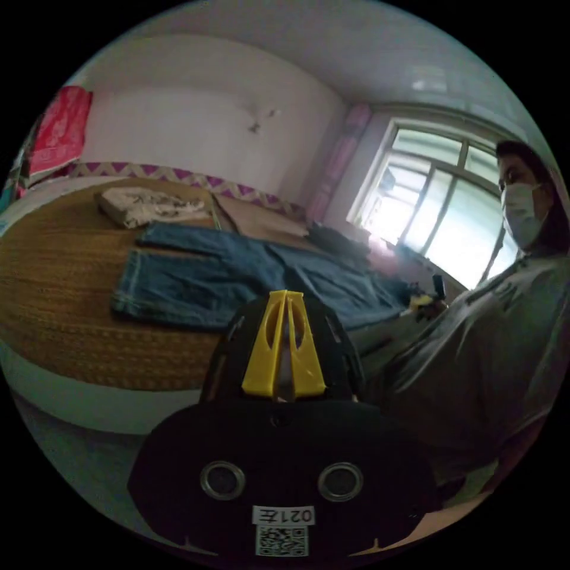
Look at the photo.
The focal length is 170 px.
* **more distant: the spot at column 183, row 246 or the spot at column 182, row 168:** spot at column 182, row 168
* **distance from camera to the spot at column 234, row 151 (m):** 1.50
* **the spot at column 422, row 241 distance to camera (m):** 1.47
